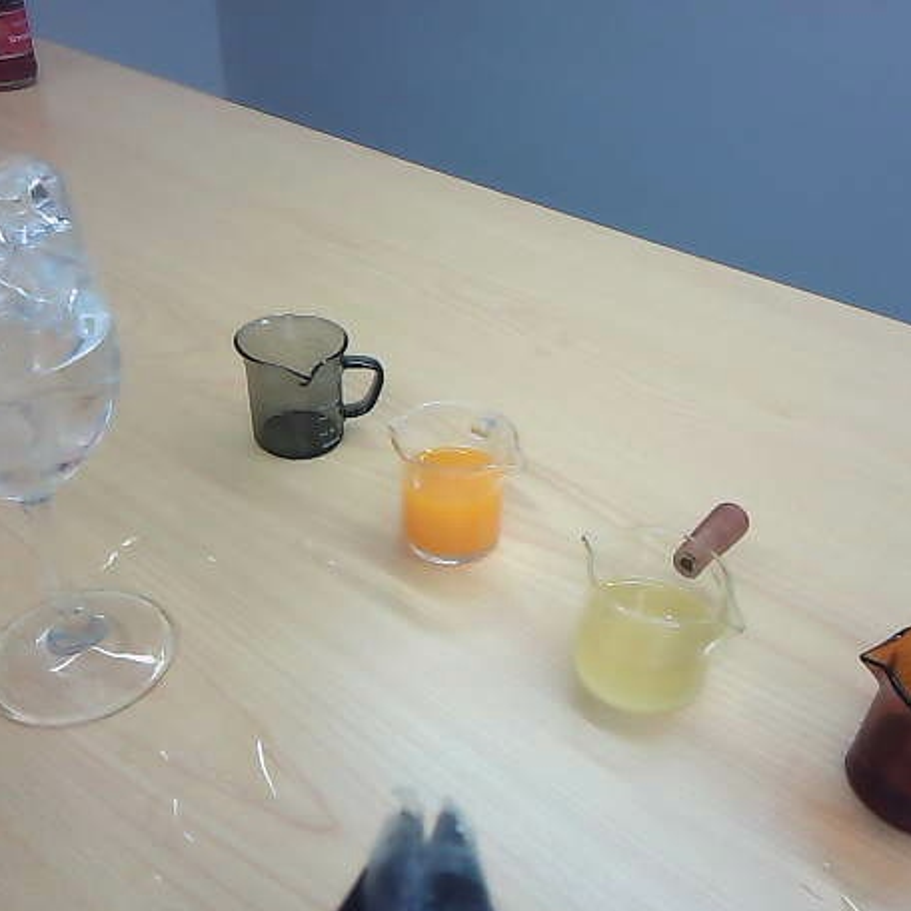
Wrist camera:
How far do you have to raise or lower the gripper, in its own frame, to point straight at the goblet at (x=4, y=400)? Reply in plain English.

The up/down offset of the goblet at (x=4, y=400) from the tool axis, in gripper coordinates, is 1.8 in down.

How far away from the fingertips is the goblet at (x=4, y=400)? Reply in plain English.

The gap between the jaw tips and the goblet at (x=4, y=400) is about 9.6 in.

